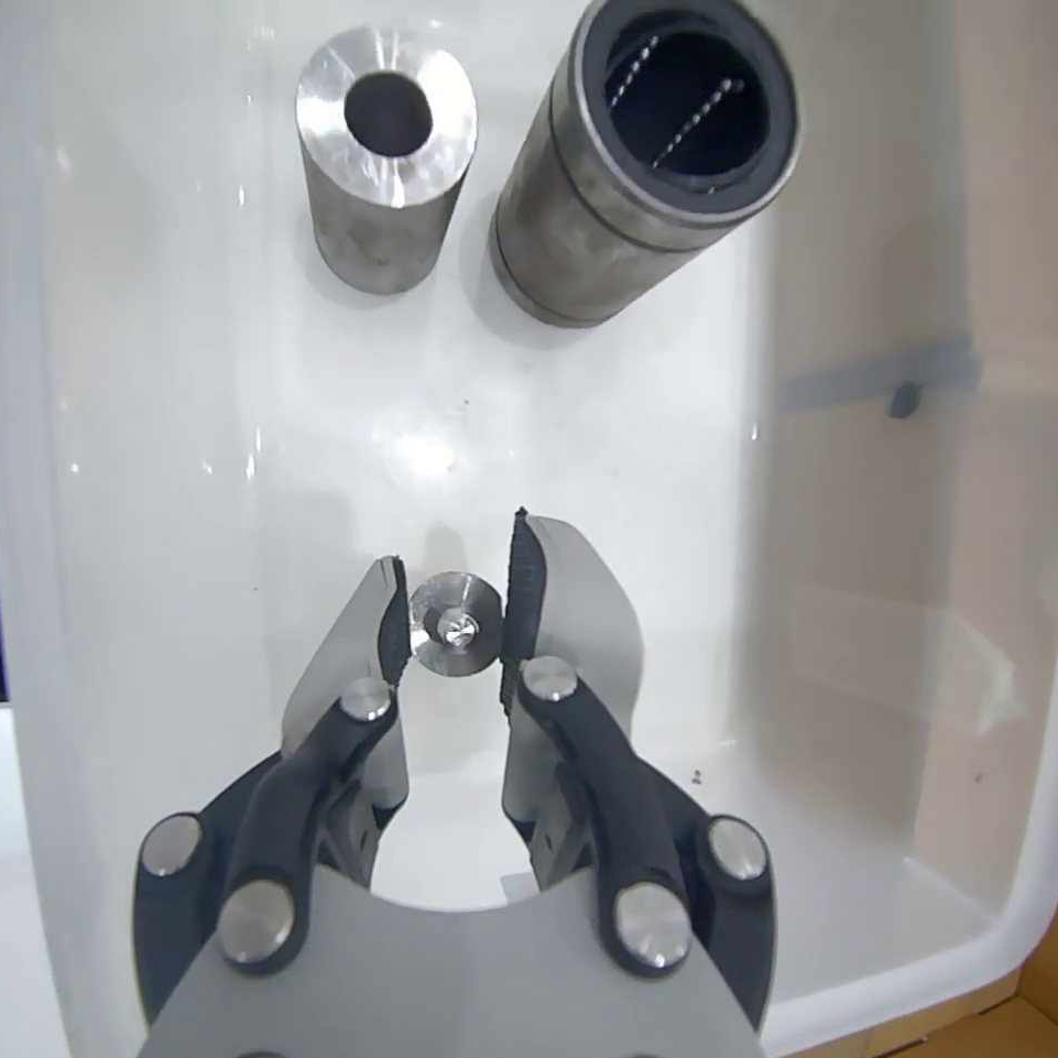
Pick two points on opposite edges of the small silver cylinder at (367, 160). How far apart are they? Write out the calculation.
Physical span ≈ 3.5 cm
Edge pixels: (303, 160), (470, 160)
Span in the image = 470 - 303 = 167 px
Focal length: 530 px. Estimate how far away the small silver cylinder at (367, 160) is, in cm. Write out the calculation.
Distance = focal length · physical span / span in the image = 530 · 3.5 / 167 = 11.1 cm
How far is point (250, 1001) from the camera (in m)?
0.052
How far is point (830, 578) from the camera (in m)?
0.159
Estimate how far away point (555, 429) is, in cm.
17.2
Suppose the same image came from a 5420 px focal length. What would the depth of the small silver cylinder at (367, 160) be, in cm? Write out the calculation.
Distance = focal length · physical span / span in the image = 5420 · 3.5 / 167 = 113.6 cm
